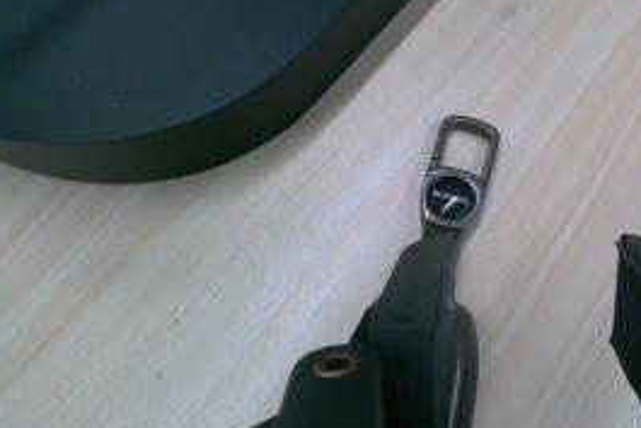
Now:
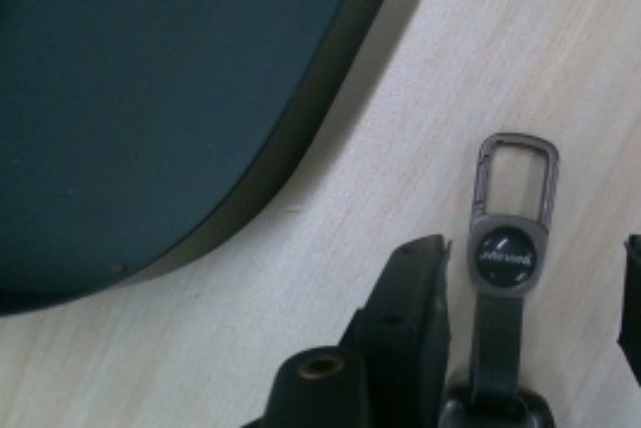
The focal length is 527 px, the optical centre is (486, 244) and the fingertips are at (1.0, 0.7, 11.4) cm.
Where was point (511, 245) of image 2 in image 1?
[457, 190]
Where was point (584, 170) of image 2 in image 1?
[517, 155]
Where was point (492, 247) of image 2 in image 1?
[441, 189]
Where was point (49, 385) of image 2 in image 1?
[31, 257]
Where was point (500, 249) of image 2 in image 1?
[447, 191]
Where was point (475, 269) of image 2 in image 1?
[425, 203]
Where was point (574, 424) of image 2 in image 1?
[495, 357]
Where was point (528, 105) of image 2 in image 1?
[481, 105]
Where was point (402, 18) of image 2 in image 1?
[397, 39]
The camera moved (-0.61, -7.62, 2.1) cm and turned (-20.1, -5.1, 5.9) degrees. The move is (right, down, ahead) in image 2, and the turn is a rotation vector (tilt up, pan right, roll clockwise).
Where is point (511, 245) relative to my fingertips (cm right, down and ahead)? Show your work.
Same point in image 1: (457, 190)
Lens distortion: small
With the camera's turn undone = (457, 190) rotated by (20.1, 5.1, -5.9) degrees = (488, -11)
Shift in y = -11 - 245 = -256 px
Pixels from centre = -11 - 244 = -255 px
Depth = (focal length * move down - pixels from centre * move ahead) / shift = (527 * (-7.62) - (-255) * 2.1) / (-256) = (-4015.74 - (-535.5)) / (-256) = -3480.24 / (-256) = 13.6 cm
Right of the camera = (x - centre x) * depth / focal length = (511 - 486) * 13.6 / 527 = 0.6 cm
Down from the camera = (y - centre y) * depth / focal length = (245 - 244) * 13.6 / 527 = 0.0 cm
Offset = (right, down, depth) - fingertips = (0.6, 0.0, 13.6) - (1.0, 0.7, 11.4) = (-0.4, -0.7, 2.2) cm
Is that point where the fingertips would close? no
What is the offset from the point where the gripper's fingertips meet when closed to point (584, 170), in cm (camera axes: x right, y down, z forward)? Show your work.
Same point in image 1: (517, 155)
Lens distortion: small
With the camera's turn undone = (517, 155) rotated by (20.1, 5.1, -5.9) degrees = (551, -64)
Shift in y = -64 - 170 = -234 px
Pixels from centre = -64 - 244 = -308 px
Depth = (focal length * move down - pixels from centre * move ahead) / shift = (527 * (-7.62) - (-308) * 2.1) / (-234) = (-4015.74 - (-646.8)) / (-234) = -3368.94 / (-234) = 14.4 cm
Right of the camera = (x - centre x) * depth / focal length = (584 - 486) * 14.4 / 527 = 2.7 cm
Down from the camera = (y - centre y) * depth / focal length = (170 - 244) * 14.4 / 527 = -2.0 cm
Offset = (right, down, depth) - fingertips = (2.7, -2.0, 14.4) - (1.0, 0.7, 11.4) = (1.7, -2.7, 3.0) cm
Is that point where the fingertips would close? no
